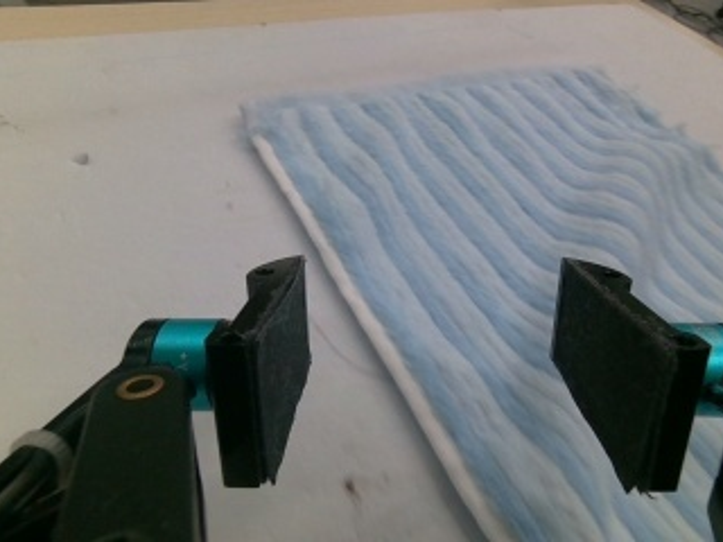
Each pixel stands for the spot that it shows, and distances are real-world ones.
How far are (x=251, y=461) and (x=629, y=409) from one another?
6.0 cm

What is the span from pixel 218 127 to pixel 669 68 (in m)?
0.363

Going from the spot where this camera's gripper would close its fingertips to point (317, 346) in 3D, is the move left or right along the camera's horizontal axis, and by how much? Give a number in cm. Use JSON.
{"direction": "left", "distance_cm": 2.9}

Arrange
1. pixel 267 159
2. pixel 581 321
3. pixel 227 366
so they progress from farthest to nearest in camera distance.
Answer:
pixel 267 159 > pixel 581 321 > pixel 227 366

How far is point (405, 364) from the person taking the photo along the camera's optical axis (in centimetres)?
15.8

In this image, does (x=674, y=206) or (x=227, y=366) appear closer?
(x=227, y=366)

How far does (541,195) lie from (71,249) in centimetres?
19.7

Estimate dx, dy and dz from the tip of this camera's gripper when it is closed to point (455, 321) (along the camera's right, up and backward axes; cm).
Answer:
(1.9, -1.1, -6.1)

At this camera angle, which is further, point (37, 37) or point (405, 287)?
point (37, 37)

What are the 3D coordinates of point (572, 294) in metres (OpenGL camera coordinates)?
(0.044, -0.005, -0.100)

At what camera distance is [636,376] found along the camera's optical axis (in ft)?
0.247

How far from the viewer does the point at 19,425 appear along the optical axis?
127 millimetres

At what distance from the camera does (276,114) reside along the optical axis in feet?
0.768

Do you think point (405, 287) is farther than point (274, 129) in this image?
No

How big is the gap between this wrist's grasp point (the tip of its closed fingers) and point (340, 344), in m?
0.053

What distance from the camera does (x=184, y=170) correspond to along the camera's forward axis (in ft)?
0.648

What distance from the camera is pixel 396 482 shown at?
134 millimetres

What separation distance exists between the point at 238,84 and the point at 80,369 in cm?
15.9

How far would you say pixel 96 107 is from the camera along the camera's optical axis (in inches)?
8.38

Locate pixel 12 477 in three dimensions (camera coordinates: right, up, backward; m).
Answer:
(-0.043, -0.026, -0.063)

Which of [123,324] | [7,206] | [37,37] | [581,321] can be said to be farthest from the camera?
[37,37]

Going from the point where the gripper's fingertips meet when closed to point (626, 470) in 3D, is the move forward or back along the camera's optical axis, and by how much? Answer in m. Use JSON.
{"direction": "back", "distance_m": 0.037}

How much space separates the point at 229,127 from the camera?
220 mm

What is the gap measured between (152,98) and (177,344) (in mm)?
184

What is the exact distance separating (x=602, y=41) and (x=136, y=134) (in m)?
0.364

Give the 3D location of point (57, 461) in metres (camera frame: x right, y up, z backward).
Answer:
(-0.040, -0.025, -0.066)

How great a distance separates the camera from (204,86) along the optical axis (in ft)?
0.777
